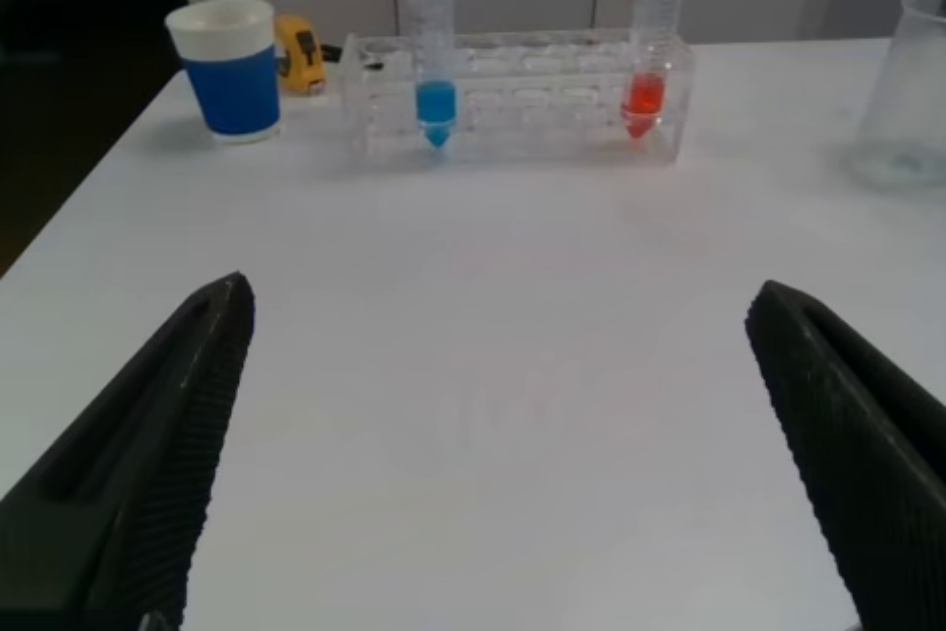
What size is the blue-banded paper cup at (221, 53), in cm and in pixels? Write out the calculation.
True size ≈ 10.6 cm
Endpoints: (218, 1), (227, 141)
Apparent size = √((227 − 218)² + (141 − 1)²) = 140 px
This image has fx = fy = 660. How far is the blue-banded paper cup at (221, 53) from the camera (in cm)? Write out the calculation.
Depth = focal length × true size ÷ apparent size = 660 × 10.6 ÷ 140 = 50.0 cm
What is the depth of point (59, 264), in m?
0.397
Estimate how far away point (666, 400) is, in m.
0.294
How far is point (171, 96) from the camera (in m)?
0.597
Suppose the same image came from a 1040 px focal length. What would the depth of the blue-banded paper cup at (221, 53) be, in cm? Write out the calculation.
Depth = focal length × true size ÷ apparent size = 1040 × 10.6 ÷ 140 = 78.7 cm
